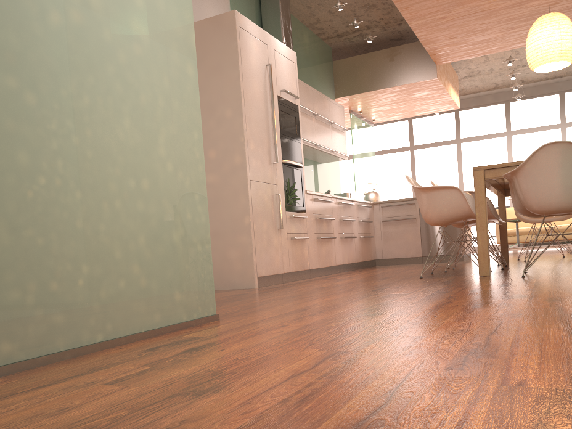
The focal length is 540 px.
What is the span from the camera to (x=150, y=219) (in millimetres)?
2076

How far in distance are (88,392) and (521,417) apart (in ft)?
2.90

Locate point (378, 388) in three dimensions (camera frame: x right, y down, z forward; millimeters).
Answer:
(181, 342, 1041)

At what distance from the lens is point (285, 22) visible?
21.5 ft

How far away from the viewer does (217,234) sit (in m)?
4.65

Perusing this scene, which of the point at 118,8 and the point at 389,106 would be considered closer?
the point at 118,8

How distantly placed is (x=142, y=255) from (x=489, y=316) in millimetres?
1283

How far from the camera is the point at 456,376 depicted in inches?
43.0

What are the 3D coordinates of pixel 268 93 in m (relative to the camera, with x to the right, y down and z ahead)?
(-0.16, -1.08, 5.04)

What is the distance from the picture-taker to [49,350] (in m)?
1.59

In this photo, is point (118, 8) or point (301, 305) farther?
point (301, 305)

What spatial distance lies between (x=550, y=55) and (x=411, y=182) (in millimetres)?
1728

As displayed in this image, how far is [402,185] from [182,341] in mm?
11326

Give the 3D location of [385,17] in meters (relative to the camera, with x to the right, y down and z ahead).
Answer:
(1.37, -2.68, 7.83)

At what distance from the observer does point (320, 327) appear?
1940 mm

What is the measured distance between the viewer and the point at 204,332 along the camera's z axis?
2023 mm

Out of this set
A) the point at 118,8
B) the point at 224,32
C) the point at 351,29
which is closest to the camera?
the point at 118,8

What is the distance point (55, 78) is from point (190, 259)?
87cm

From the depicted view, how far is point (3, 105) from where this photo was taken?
1566mm

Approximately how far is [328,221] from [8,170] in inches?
186

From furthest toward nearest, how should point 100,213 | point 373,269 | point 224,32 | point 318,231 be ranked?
1. point 373,269
2. point 318,231
3. point 224,32
4. point 100,213

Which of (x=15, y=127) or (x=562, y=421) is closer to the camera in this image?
(x=562, y=421)

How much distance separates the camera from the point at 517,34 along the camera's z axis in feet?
23.3
